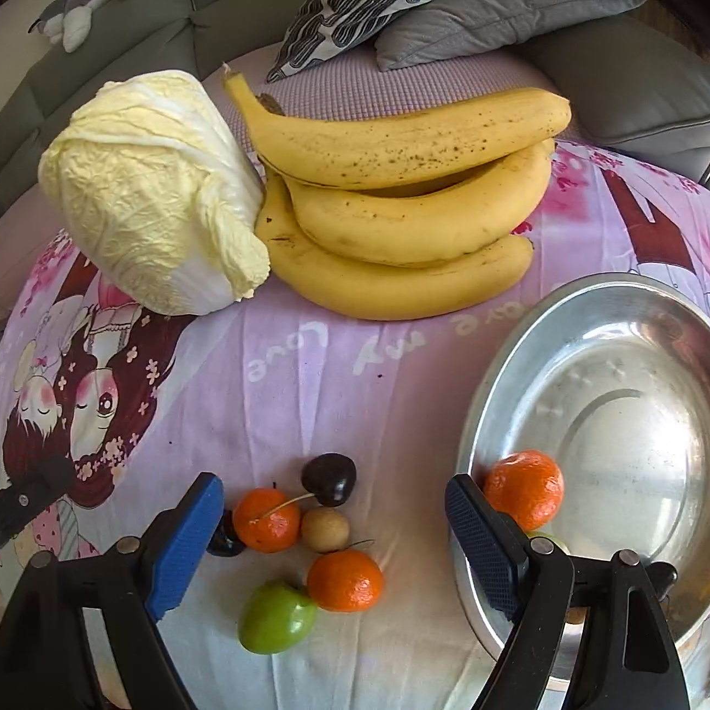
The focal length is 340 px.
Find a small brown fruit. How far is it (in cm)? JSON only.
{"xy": [324, 529], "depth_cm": 16.0}
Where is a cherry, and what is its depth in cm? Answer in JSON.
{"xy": [329, 480], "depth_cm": 16.7}
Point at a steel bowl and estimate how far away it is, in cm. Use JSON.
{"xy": [615, 339], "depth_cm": 15.2}
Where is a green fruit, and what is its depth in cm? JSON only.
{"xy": [275, 616], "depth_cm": 14.1}
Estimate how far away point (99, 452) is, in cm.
23.1
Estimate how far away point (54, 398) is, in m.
0.261
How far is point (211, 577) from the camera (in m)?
0.179
